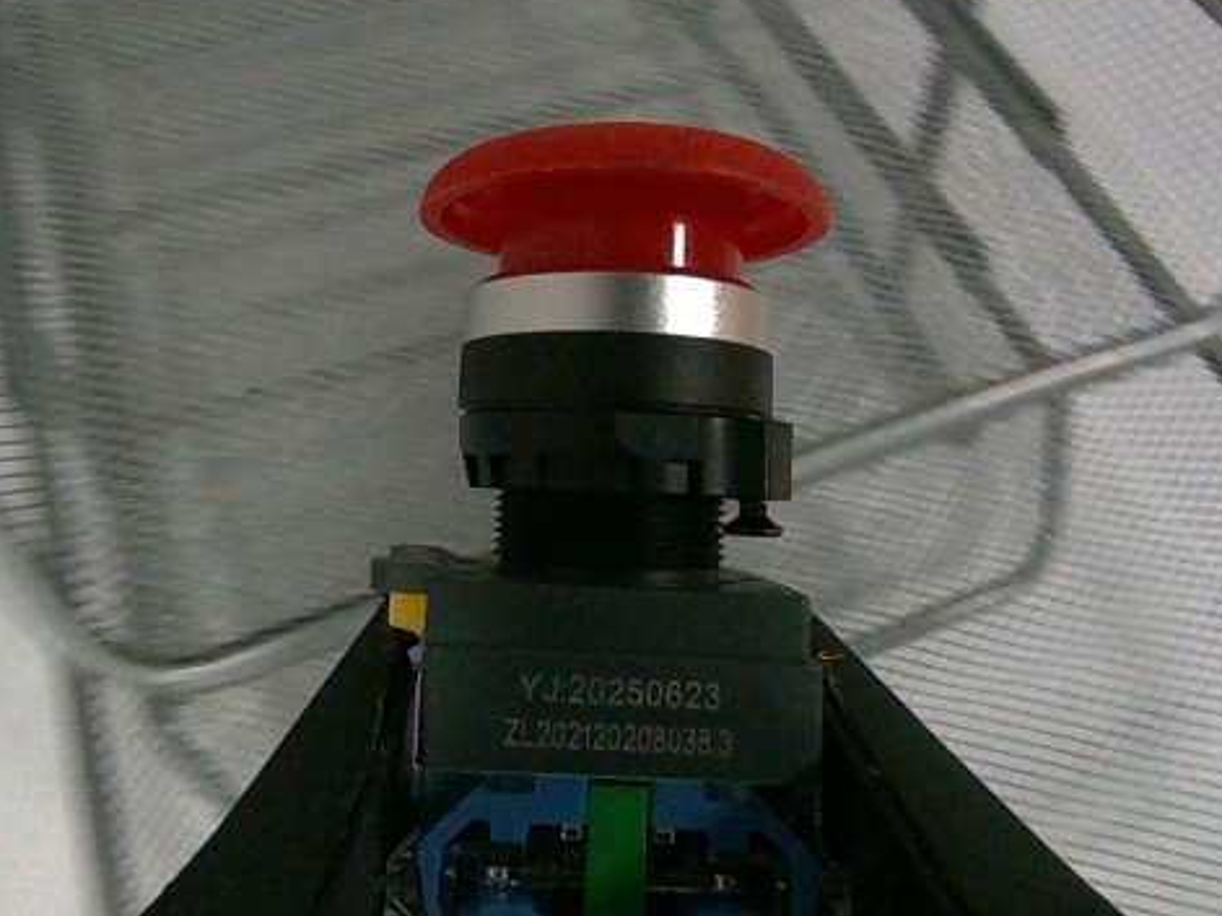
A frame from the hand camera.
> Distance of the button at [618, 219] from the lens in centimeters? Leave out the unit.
8.5
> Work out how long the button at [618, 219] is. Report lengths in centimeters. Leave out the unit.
3.5
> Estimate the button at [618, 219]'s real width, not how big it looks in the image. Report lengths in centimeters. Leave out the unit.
1.2
